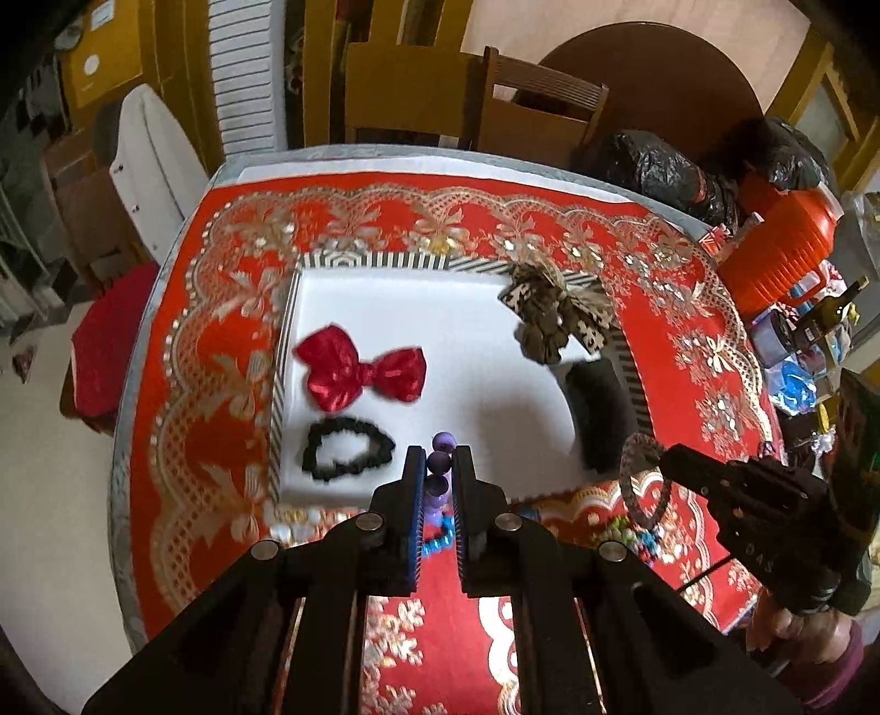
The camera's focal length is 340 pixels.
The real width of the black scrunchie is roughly 5 cm.
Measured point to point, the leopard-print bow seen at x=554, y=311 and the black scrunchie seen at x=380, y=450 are 22 cm apart.
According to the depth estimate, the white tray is 30 cm from the camera.
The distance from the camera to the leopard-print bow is 34 cm.
